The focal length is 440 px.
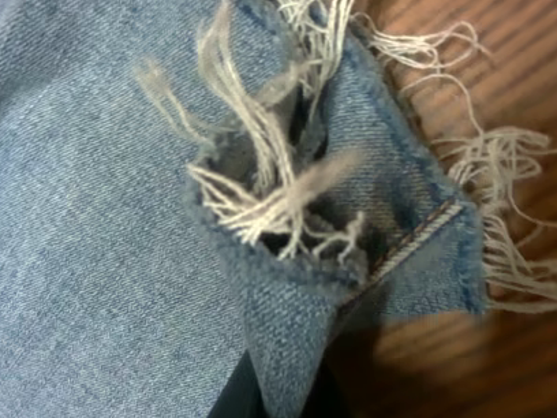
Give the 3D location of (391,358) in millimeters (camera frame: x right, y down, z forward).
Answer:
(23, 31, 91)

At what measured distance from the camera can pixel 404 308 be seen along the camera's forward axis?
0.088 metres

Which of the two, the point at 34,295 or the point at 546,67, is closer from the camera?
the point at 546,67

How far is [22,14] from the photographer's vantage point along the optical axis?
4.02 inches

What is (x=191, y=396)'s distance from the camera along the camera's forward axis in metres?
0.105

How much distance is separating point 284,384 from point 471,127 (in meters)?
0.057

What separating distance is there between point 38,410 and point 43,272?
0.040 meters

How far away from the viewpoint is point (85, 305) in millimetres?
113

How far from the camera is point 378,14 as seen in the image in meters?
0.088

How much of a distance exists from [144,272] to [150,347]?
19 mm

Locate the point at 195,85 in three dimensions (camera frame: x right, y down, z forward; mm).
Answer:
(-18, -27, 97)

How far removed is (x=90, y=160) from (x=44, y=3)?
0.037 meters

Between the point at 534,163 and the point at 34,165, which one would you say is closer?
the point at 534,163

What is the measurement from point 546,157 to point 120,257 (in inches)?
3.68

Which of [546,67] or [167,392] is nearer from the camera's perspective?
[546,67]

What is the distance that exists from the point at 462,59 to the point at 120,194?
0.261 ft

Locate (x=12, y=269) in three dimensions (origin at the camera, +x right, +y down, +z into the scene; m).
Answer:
(-0.072, 0.017, 0.120)

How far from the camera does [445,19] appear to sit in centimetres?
8.3

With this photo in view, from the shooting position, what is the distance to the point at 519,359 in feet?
0.265

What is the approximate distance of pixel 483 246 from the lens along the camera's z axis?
0.081m

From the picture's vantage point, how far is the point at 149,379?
0.109m
